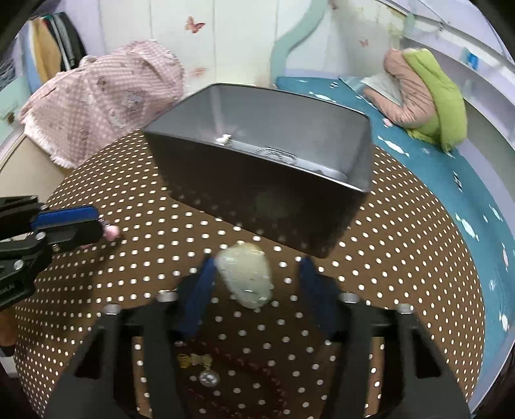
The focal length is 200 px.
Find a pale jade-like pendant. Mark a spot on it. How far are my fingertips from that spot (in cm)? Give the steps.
Where the fingertips would meet: pixel (258, 264), depth ≈ 12.9 cm
Pale jade-like pendant: pixel (246, 277), depth ≈ 11.6 cm
Ahead = object depth - fingertip depth = 11.6 - 12.9 = -1.3 cm
Right of the fingertips ≈ -0.7 cm
Down from the fingertips ≈ 0.4 cm
Total distance = sqrt(ahead^2 + right^2 + down^2) = sqrt((-1.3)^2 + (-0.7)^2 + 0.4^2) = 1.5 cm
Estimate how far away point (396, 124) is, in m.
0.853
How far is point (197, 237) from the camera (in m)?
0.141
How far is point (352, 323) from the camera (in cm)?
5.7
